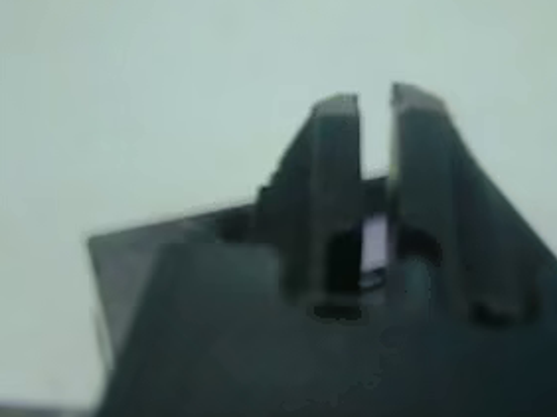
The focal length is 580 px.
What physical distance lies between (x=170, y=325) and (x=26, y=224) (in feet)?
0.557

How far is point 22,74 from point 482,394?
254 mm

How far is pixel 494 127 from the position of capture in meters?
0.224

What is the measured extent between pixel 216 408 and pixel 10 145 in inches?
8.22

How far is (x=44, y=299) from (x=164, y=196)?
48mm

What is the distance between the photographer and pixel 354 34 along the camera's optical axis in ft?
0.875

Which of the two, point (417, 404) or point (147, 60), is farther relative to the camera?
point (147, 60)

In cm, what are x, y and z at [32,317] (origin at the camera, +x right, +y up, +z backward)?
(-7.0, -3.1, -18.7)

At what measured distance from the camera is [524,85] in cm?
23.8

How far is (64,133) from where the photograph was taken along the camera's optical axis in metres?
0.234

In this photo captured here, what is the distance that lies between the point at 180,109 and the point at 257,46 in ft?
0.165

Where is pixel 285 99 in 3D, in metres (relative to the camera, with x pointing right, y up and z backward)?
(0.003, 0.045, -0.240)

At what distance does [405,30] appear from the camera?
0.879 ft

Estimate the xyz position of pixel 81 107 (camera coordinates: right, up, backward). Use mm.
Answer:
(-77, 40, -244)

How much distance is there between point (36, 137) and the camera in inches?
9.22

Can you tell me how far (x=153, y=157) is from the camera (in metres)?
0.224

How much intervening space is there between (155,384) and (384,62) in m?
0.225

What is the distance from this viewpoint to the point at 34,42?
273 mm

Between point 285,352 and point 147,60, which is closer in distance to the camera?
point 285,352

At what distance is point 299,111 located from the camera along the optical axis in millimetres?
234
